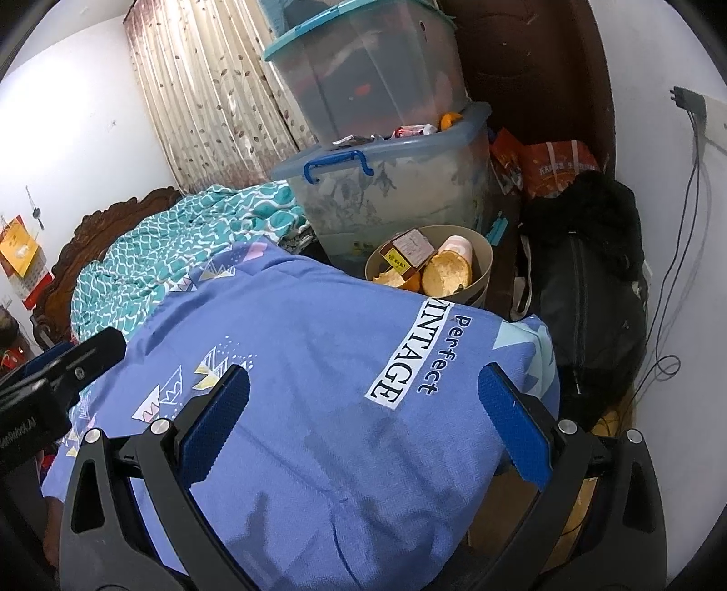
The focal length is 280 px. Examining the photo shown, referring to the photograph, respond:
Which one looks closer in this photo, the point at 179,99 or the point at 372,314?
the point at 372,314

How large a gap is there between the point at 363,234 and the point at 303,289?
23.2 centimetres

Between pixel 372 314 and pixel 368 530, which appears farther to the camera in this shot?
pixel 372 314

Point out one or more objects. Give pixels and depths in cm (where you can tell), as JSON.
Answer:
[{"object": "black bag", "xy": [586, 291], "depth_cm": 50.8}, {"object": "pink cup", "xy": [457, 248]}]

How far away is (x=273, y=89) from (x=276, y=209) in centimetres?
76.4

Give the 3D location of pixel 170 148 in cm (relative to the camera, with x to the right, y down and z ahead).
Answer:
(-164.9, -123.6, 174.1)

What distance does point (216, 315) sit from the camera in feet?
1.65

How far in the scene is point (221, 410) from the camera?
82mm

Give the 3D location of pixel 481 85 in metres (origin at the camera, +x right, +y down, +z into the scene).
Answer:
(0.513, -0.901, 0.893)

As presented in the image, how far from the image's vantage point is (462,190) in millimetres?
483

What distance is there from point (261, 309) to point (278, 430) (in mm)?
244

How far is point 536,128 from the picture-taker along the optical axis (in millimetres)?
886

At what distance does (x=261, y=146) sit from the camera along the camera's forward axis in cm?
139.5

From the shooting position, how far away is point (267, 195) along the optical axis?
0.93 m

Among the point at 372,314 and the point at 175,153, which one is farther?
the point at 175,153

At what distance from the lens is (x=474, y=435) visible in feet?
0.67

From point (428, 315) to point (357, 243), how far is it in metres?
0.37

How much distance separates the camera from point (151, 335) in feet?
1.68
